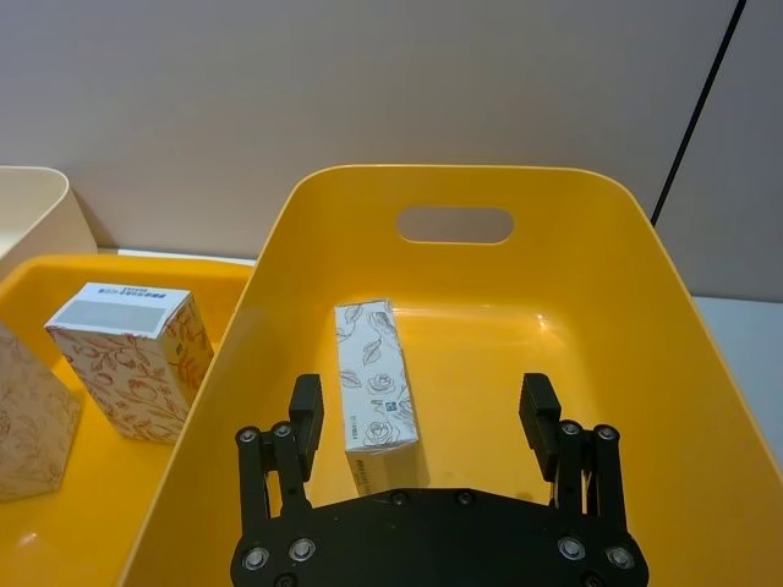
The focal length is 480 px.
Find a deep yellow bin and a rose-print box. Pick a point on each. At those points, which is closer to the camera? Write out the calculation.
Deep yellow bin: at (612, 306), depth ≈ 29.1 cm
Rose-print box: at (373, 390), depth ≈ 24.3 cm
Compare the depths: 24.3 < 29.1
Closer to the camera: rose-print box
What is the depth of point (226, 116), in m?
0.341
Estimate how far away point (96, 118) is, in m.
0.359
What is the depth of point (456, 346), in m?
0.352
